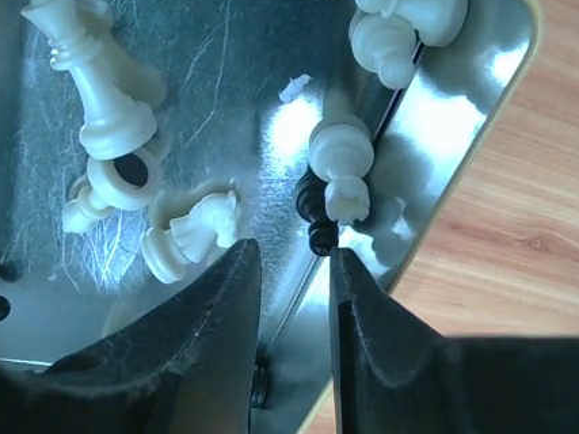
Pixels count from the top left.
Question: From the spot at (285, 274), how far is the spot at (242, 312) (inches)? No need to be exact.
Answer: 3 inches.

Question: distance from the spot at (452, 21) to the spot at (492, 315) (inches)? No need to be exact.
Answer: 5 inches.

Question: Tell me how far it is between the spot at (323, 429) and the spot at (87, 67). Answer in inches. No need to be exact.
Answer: 8 inches.

